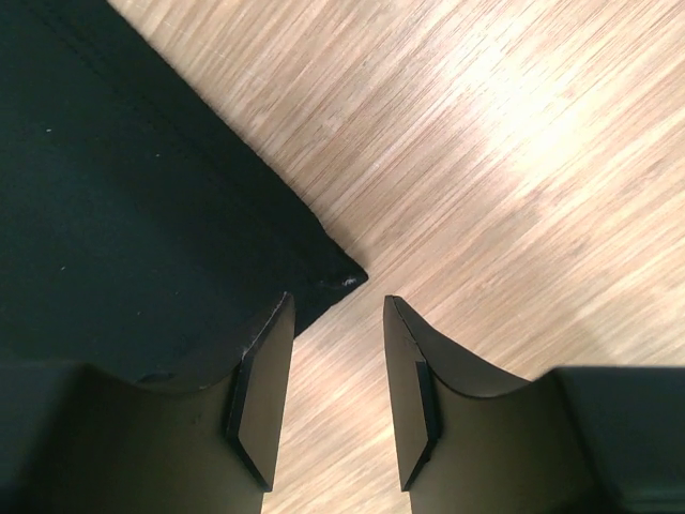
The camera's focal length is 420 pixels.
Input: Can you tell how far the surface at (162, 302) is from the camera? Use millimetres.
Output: 186 millimetres from the camera.
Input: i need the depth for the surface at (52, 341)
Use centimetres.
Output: 19.8 centimetres.
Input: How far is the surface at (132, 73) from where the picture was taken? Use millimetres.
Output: Its depth is about 150 millimetres.
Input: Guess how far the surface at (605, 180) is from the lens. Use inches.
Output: About 6.1 inches.
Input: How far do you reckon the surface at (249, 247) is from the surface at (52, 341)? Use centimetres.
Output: My estimate is 11.2 centimetres.
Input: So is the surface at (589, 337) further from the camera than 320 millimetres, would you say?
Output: no
